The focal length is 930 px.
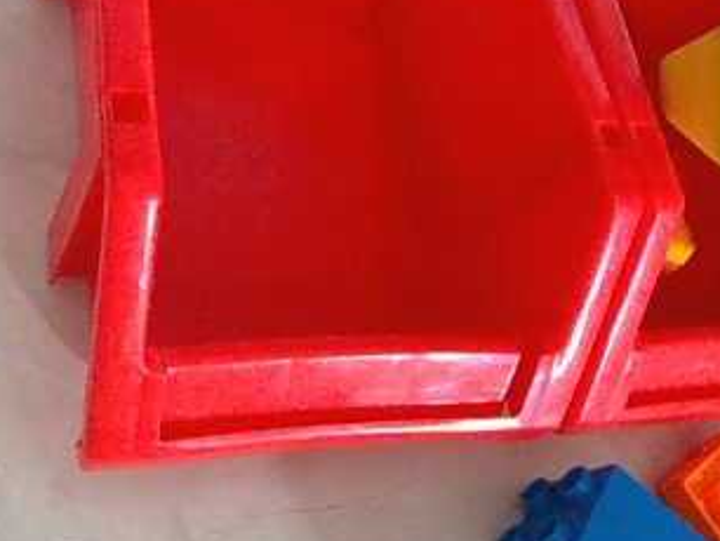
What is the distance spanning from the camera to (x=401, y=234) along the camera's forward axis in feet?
0.914

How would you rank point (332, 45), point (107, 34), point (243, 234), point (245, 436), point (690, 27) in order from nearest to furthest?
point (107, 34), point (245, 436), point (243, 234), point (332, 45), point (690, 27)

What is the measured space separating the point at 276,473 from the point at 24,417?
0.211 feet

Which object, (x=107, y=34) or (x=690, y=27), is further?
(x=690, y=27)

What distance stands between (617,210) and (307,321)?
87 mm

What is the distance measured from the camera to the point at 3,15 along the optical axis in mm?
249

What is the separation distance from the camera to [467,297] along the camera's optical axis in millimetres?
259

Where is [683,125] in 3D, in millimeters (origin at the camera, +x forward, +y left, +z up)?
(230, -76, 35)

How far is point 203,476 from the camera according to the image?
226mm

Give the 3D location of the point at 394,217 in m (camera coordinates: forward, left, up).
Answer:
(0.280, -0.010, 0.016)

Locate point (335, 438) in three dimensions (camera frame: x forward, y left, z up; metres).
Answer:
(0.210, 0.006, -0.038)

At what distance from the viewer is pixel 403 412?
0.709ft

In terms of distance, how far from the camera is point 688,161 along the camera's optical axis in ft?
1.112

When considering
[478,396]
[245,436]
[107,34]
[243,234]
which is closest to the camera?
[107,34]

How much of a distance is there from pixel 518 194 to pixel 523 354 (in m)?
0.041

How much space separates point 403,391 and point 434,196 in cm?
7.5

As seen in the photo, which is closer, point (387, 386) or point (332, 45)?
point (387, 386)

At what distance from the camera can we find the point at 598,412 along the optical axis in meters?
0.239

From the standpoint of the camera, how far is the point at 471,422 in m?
0.224

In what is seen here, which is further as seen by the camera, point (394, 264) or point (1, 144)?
point (394, 264)

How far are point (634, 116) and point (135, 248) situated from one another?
122mm

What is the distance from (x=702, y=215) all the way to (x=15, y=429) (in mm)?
242

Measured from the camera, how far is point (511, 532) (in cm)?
25.1
